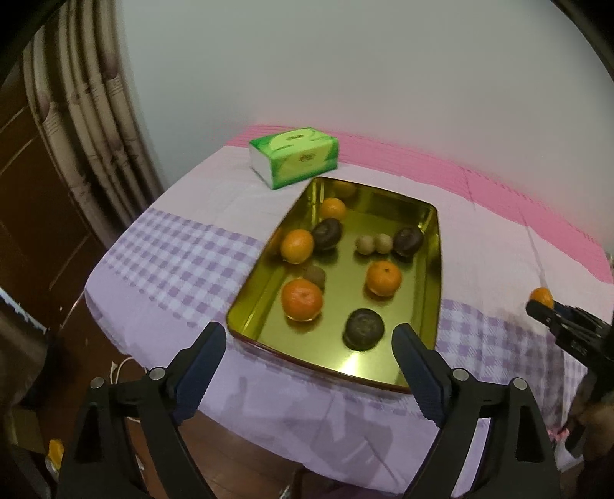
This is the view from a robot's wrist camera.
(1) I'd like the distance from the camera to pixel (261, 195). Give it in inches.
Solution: 14.4 inches
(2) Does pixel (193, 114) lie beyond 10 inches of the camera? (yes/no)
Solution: yes
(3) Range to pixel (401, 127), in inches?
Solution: 17.9 inches
